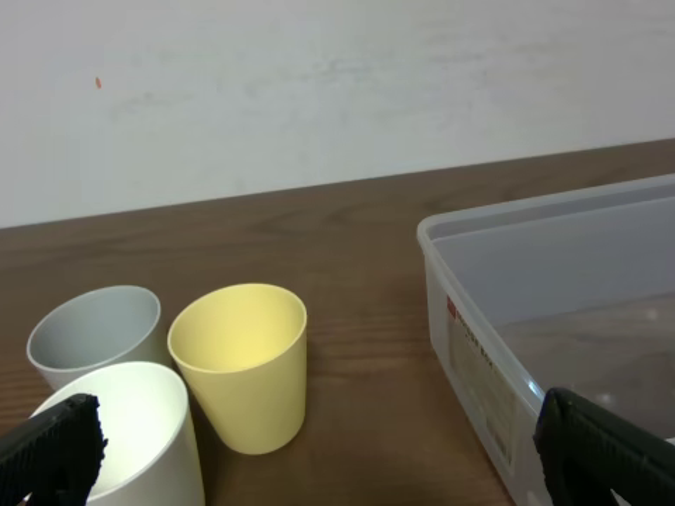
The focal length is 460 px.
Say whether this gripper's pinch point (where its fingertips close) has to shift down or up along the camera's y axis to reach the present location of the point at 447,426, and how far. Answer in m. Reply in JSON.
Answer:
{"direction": "down", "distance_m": 0.073}

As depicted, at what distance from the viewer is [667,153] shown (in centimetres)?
62.0

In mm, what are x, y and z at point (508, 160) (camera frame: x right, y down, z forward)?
(230, -125, 636)

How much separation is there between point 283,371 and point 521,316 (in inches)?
8.12

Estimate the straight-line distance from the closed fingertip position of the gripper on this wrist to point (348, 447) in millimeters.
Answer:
203

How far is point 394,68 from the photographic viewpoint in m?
0.546

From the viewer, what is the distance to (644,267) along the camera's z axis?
1.214 ft

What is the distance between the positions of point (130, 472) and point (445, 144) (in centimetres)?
51.3

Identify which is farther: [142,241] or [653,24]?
[653,24]

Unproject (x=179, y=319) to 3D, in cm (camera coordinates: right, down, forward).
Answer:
(-9.6, 4.1, 27.4)

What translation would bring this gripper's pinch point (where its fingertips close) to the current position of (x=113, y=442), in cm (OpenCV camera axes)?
(-12.0, 7.2, 15.4)

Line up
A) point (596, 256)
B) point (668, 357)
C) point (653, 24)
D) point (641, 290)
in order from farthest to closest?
point (653, 24) → point (641, 290) → point (596, 256) → point (668, 357)

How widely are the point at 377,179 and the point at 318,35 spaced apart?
0.192m

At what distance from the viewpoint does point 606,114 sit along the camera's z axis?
2.045 feet

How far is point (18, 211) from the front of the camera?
57.4 cm

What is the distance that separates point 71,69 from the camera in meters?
0.500

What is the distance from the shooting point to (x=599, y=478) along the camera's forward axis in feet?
0.255

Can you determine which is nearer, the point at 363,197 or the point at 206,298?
the point at 206,298

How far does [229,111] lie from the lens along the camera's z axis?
1.784 ft

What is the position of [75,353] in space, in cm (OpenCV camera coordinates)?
(-17.5, 6.7, 29.4)

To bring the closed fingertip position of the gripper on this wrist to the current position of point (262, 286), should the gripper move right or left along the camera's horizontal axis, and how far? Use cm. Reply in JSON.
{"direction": "left", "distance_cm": 4.2}

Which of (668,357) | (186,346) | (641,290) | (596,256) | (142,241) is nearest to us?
(186,346)

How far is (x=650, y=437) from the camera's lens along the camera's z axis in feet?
0.241

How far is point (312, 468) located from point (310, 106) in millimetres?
418

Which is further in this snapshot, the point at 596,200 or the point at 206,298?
the point at 596,200

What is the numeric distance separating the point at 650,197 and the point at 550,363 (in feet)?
0.456

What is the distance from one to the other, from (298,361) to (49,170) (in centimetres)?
47.4
